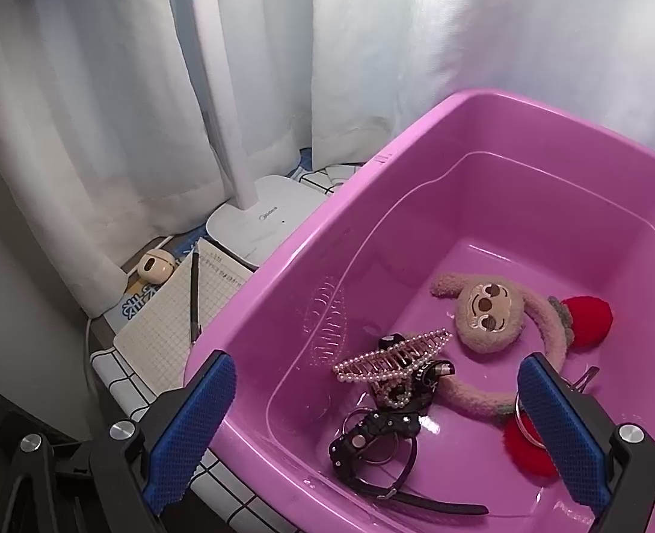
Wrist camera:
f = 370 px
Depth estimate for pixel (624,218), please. 27 centimeters.
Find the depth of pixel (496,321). 30 centimeters.
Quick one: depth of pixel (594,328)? 29 centimeters.
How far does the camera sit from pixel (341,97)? 43 centimeters.
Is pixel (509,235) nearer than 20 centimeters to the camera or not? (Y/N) N.
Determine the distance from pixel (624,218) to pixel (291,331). 32 centimeters.
